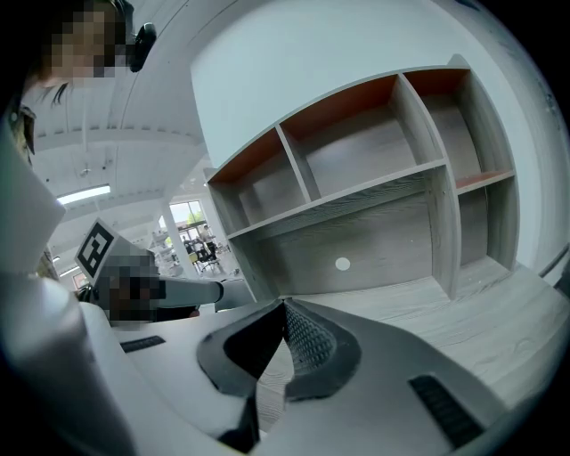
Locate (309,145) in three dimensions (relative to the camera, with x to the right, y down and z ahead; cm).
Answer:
(7.4, -26.8, 37.1)

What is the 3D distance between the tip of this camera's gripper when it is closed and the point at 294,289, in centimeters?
48.1

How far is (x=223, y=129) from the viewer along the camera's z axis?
18.59 inches

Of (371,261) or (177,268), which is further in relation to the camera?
(177,268)

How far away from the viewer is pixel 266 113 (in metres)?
0.387

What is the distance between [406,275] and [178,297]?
56.5 centimetres

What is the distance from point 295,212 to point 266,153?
239 millimetres

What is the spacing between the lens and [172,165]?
6.551 ft

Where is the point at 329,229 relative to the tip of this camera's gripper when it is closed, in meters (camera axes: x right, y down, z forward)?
(0.148, -0.060, 0.314)

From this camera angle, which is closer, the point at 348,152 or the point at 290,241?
the point at 348,152

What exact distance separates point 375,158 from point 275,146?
0.964 feet

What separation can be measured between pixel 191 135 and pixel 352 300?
2.866 meters

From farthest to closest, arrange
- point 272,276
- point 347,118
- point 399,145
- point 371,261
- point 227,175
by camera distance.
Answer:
point 272,276 → point 227,175 → point 371,261 → point 347,118 → point 399,145

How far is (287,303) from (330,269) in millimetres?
397

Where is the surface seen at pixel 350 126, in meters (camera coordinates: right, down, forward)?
(0.188, -0.307, 0.307)

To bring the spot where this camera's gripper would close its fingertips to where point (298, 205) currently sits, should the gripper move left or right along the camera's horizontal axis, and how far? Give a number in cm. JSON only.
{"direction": "right", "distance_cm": 5.2}

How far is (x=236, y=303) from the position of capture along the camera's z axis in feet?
2.369

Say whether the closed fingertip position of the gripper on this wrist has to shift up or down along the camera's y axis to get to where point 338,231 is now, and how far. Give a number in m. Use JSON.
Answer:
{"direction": "up", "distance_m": 0.055}

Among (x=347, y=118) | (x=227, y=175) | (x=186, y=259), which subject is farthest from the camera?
(x=186, y=259)

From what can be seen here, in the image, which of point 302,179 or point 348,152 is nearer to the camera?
point 302,179

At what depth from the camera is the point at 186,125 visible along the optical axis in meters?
1.429

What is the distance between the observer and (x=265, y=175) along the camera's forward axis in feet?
1.521

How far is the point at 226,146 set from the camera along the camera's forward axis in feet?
1.596

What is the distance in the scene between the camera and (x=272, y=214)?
1.615ft

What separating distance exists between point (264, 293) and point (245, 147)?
1.692ft

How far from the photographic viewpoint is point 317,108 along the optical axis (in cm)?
24.3

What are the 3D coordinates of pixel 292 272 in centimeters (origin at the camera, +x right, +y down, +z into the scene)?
(2.8, 16.3, 52.5)
